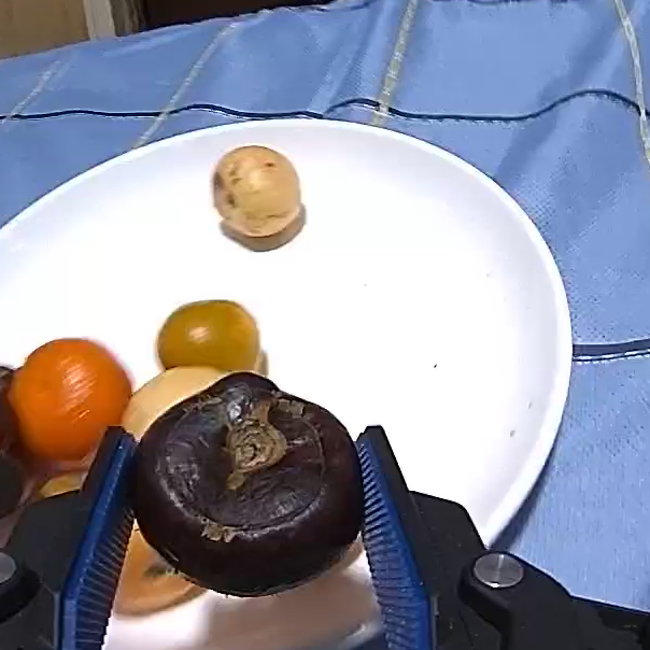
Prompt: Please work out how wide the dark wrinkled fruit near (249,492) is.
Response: Close to 1.5 inches.

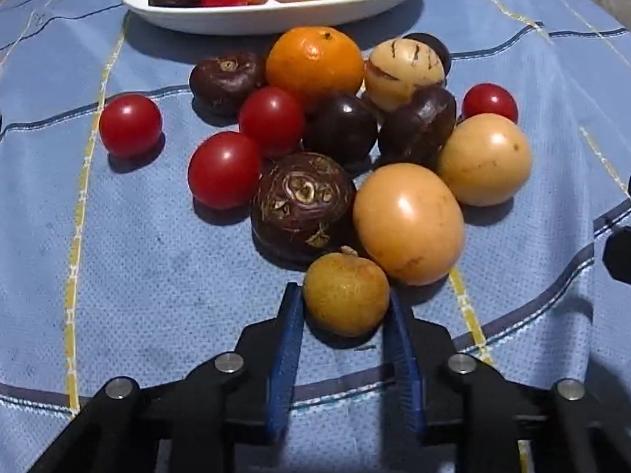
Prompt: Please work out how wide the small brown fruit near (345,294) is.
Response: Close to 1.1 inches.

